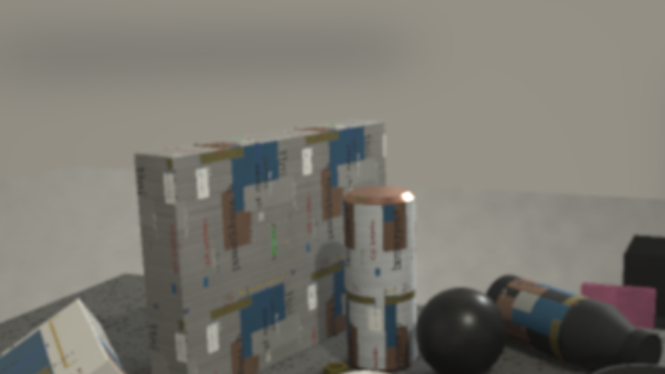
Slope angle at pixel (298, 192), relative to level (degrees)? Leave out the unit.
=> 90
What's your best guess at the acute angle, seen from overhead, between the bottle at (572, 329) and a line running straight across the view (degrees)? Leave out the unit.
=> 57
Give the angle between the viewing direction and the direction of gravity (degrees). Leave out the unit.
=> 80
